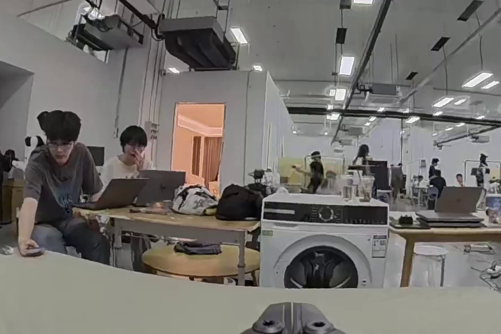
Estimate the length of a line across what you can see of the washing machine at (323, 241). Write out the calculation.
Real size ~ 57.9 cm
Opposite edges: (260, 239), (387, 244)
Size in pixels = sqrt((387 - 260)**2 + (244 - 239)**2) = 127 px
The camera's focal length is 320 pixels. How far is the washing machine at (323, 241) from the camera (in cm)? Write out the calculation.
Depth = focal length * real size / size in pixels = 320 * 57.9 / 127 = 145.9 cm
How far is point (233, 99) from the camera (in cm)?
644.5
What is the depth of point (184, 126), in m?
6.586
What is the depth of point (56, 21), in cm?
510.6
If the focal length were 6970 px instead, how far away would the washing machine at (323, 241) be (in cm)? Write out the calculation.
Depth = focal length * real size / size in pixels = 6970 * 57.9 / 127 = 3177.7 cm
